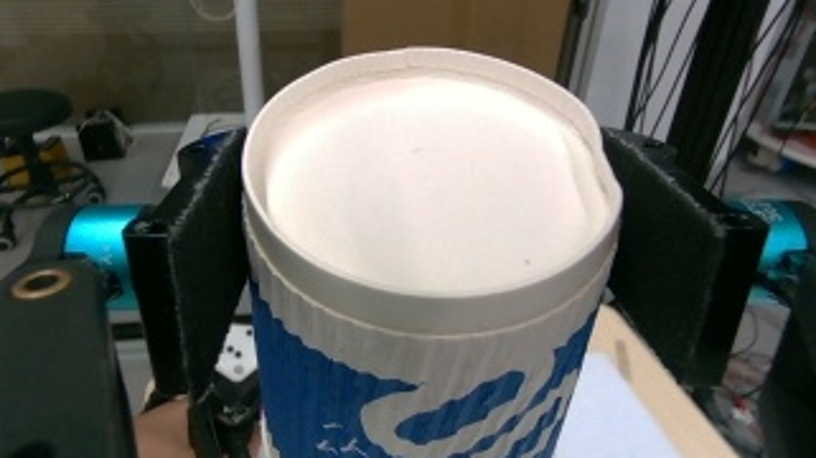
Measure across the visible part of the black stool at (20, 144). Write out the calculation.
Real size ≈ 38.3 cm
Opposite edges: (0, 93), (44, 204)
Size in the image = sqrt((44 - 0)^2 + (204 - 93)^2) = 119 px
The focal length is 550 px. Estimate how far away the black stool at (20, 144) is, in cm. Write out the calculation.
Distance = focal length * real size / size in the image = 550 * 38.3 / 119 = 177.0 cm
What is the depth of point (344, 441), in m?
0.089
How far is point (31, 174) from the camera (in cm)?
192.6
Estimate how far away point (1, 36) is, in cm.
225.5
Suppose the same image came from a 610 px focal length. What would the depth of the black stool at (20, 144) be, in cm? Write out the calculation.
Distance = focal length * real size / size in the image = 610 * 38.3 / 119 = 196.3 cm
